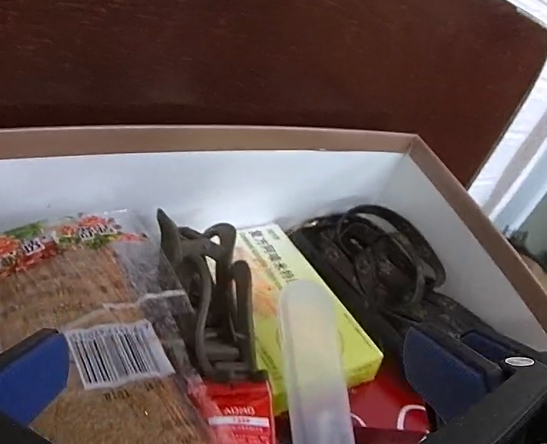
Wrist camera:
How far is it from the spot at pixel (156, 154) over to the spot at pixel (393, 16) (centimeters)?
14.8 cm.
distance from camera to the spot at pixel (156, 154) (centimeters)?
24.5 cm.
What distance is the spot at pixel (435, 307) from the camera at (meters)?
0.300 m.
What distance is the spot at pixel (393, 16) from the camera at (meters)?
0.273 m.
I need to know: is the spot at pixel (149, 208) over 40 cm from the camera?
No.
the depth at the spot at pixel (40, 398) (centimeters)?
11.4 cm.
